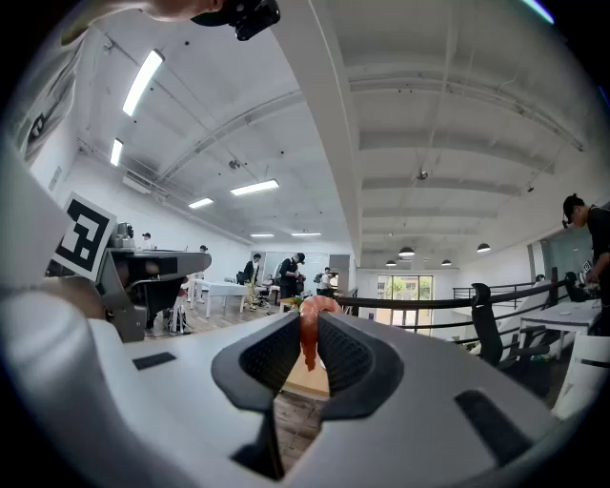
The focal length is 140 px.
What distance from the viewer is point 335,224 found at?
6.595m

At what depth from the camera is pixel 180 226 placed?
4627 millimetres

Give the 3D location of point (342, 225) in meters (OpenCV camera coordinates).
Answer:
(1.653, -0.788, 6.542)

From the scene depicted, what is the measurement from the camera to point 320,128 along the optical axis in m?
0.882

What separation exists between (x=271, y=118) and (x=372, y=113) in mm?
1798

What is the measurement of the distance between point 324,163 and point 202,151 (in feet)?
9.506

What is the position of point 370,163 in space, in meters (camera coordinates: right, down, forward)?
(1.509, -1.884, 3.030)

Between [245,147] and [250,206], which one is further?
[250,206]

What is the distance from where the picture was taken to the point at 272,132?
2.448 m

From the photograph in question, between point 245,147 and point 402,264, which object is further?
point 402,264

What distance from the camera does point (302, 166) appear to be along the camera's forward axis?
11.119ft

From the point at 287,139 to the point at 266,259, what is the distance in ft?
17.090

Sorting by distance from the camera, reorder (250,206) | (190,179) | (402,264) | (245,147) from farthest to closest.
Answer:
(402,264) → (250,206) → (190,179) → (245,147)

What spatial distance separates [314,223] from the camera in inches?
265.15

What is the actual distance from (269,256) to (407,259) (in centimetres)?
690.2

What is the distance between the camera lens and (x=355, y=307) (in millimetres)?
1356

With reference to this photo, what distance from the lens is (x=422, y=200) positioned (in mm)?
3867
